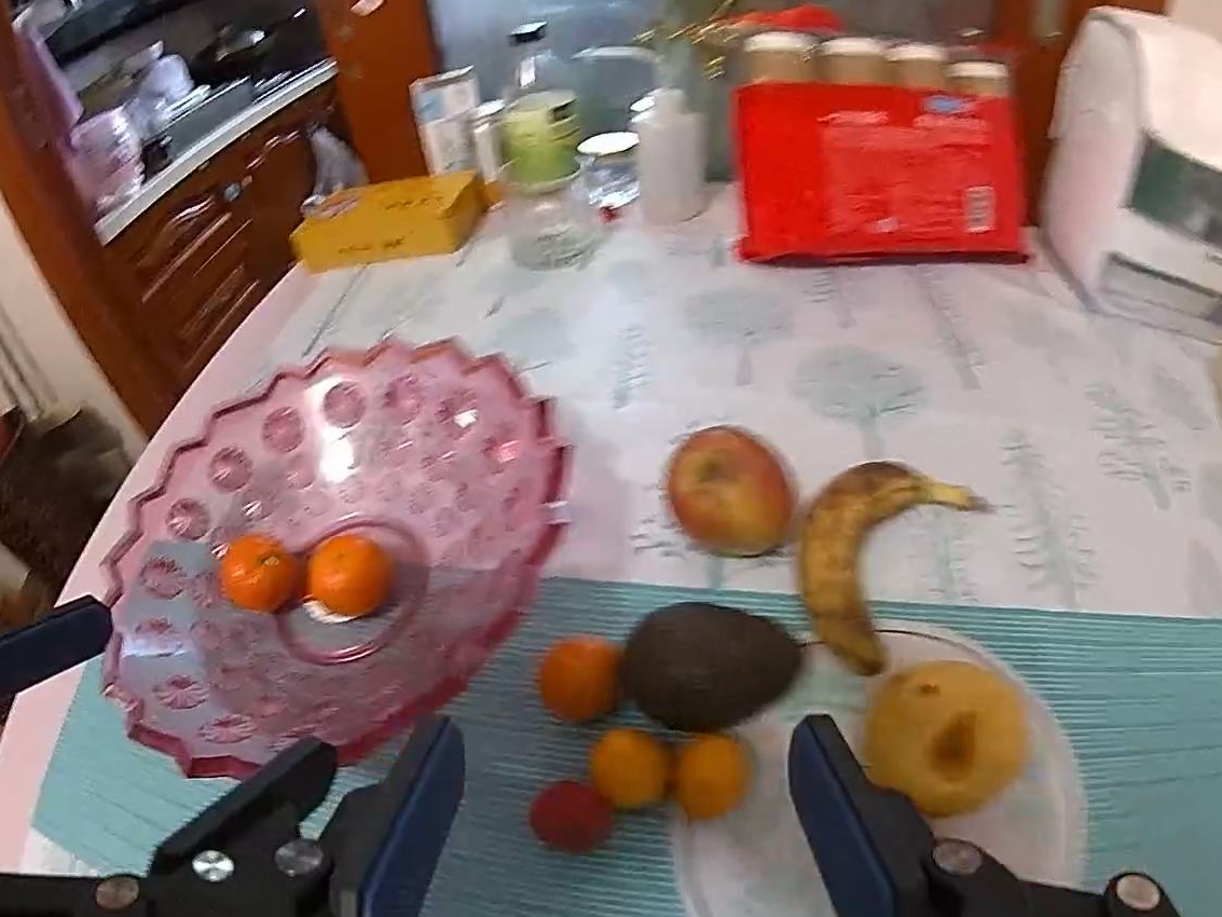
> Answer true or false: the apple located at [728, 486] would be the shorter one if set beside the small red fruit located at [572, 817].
False
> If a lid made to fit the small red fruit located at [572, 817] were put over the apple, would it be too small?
Yes
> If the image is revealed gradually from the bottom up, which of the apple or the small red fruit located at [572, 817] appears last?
The apple
